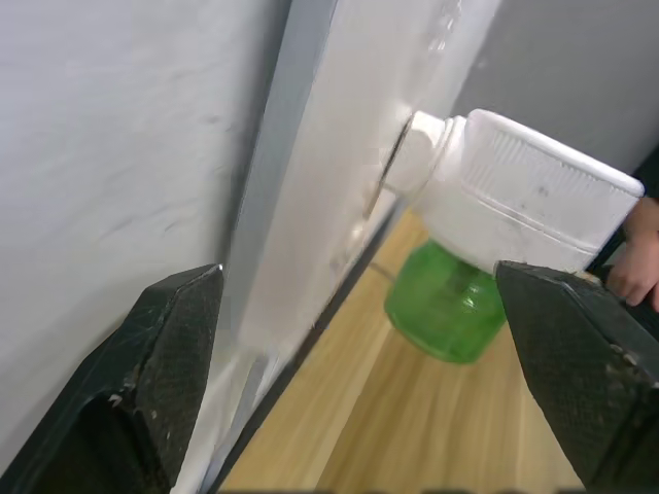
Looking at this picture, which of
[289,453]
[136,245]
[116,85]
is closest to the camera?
[116,85]

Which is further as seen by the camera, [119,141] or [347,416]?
[347,416]

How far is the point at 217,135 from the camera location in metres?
0.084

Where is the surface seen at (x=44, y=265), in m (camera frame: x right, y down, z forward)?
(-0.046, 0.004, 0.067)

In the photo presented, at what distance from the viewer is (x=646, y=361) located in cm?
5.9

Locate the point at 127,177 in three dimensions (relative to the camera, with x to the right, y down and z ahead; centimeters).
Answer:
(-3.5, -1.1, 7.1)

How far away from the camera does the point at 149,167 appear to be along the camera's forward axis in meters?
0.074

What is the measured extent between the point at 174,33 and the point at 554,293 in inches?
3.15

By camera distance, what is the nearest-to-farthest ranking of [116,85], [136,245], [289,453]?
[116,85], [136,245], [289,453]

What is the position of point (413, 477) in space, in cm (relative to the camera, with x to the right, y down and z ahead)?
(6.4, 17.3, 29.9)

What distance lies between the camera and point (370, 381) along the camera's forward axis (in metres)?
0.357

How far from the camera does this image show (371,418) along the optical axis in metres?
0.329

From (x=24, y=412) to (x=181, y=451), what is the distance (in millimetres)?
32

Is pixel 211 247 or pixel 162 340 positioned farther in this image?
pixel 211 247

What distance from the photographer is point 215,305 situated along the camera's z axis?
86mm

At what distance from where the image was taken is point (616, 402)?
6.2 centimetres

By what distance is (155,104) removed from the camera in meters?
0.068

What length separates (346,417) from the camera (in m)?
0.325

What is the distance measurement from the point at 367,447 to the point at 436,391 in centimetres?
8.9

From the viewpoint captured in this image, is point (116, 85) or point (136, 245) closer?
point (116, 85)

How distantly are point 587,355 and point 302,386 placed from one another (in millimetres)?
295

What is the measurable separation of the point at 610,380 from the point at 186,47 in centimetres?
8.6

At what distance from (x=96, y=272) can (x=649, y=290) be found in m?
0.975
